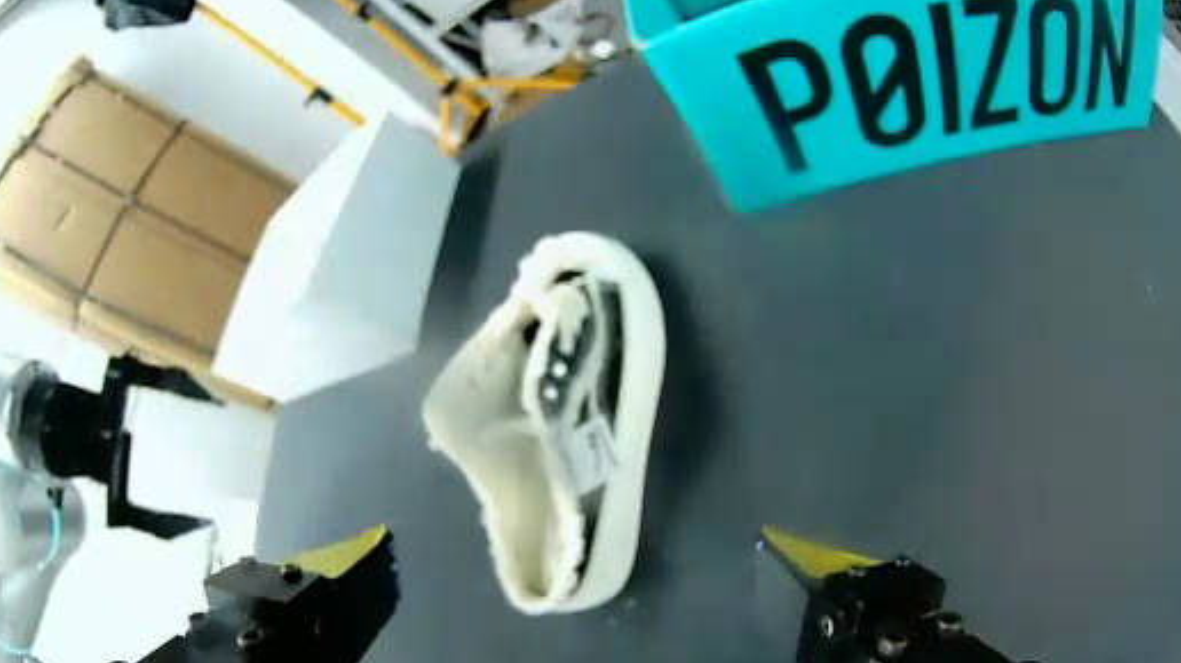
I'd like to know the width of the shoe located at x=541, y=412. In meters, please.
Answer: 0.142 meters
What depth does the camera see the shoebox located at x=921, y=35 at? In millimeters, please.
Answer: The shoebox located at x=921, y=35 sits about 165 millimeters away.
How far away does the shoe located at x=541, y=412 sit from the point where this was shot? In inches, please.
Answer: 9.7 inches or so.
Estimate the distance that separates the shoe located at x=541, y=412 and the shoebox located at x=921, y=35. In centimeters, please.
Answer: roughly 30.0 centimeters
